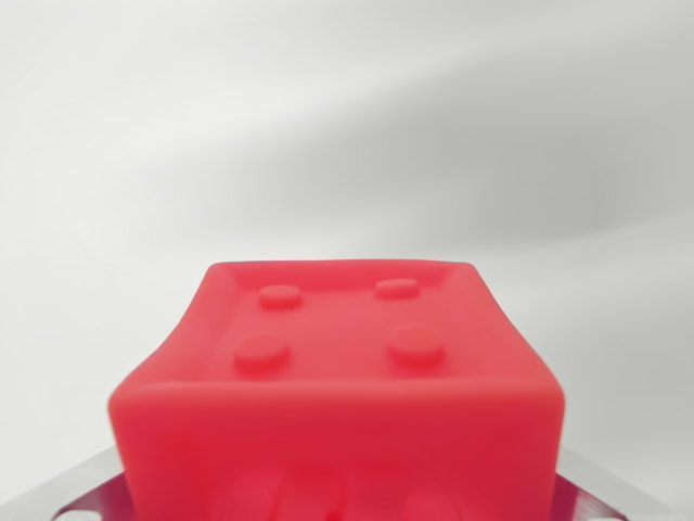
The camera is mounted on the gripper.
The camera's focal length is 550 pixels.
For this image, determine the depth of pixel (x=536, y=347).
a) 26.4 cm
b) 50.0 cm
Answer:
a
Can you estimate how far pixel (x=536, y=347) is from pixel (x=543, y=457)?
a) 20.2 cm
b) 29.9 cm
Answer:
a
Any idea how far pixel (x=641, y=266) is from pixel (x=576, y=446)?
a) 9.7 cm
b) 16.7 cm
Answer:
a
